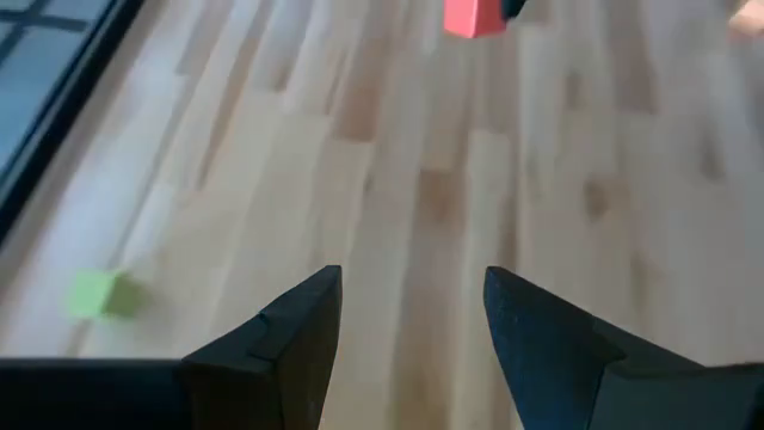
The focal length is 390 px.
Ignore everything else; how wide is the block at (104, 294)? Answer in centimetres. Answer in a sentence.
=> A grasp on the block at (104, 294) requires a jaw opening of about 3.1 cm.
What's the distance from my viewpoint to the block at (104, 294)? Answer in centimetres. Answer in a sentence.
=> From the viewpoint of this photo, the block at (104, 294) is 26.4 cm away.
